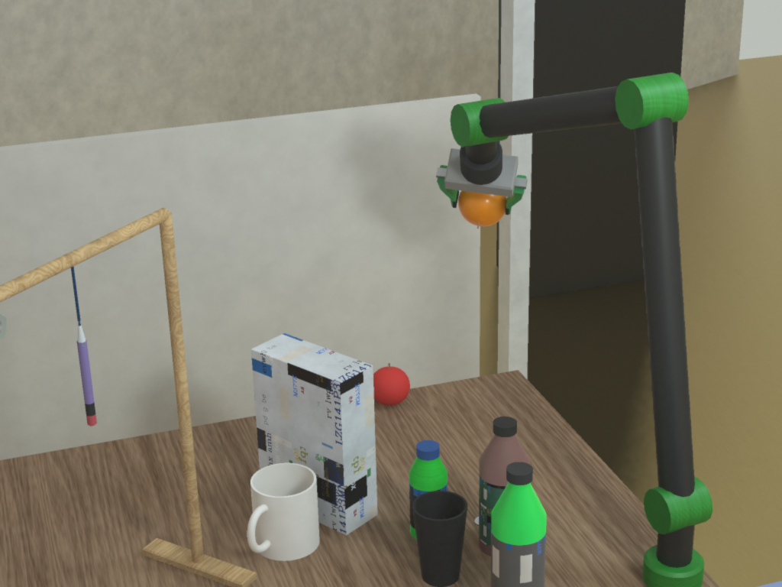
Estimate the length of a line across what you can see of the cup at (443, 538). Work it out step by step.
Physical size: about 5.8 cm
Endpoints: (416, 538), (463, 538)
Size in pixels = 463 - 416 = 47 px
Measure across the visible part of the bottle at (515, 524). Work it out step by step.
Physical size: about 6.2 cm
Endpoints: (491, 524), (545, 524)
Size in pixels = 545 - 491 = 54 px
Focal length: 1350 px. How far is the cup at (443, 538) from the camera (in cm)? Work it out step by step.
Distance = focal length * physical size / size in pixels = 1350 * 5.8 / 47 = 166.6 cm
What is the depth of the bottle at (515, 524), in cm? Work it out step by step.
Distance = focal length * physical size / size in pixels = 1350 * 6.2 / 54 = 155.0 cm
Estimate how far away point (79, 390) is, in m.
2.183
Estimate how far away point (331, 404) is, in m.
1.704
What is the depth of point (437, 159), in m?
2.229
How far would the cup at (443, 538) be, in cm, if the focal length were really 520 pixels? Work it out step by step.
Distance = focal length * physical size / size in pixels = 520 * 5.8 / 47 = 64.2 cm
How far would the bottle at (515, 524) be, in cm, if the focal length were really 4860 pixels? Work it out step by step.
Distance = focal length * physical size / size in pixels = 4860 * 6.2 / 54 = 558.0 cm
